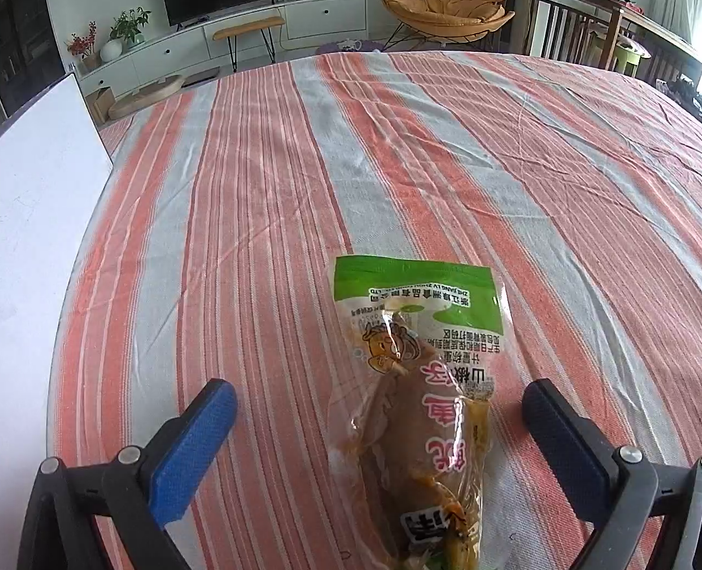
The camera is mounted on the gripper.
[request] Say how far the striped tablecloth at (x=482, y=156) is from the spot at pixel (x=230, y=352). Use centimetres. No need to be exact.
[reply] Around 18 centimetres.
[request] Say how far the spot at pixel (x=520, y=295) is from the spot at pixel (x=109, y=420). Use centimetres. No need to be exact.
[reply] Around 18 centimetres.
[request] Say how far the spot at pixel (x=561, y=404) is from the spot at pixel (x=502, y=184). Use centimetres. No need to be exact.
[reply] Around 13 centimetres.
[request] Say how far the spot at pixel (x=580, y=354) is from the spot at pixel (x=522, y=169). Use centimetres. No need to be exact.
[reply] Around 12 centimetres.
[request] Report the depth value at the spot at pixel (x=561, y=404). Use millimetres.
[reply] 79 millimetres from the camera.
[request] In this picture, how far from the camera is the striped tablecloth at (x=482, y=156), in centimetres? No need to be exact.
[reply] Looks like 19 centimetres.
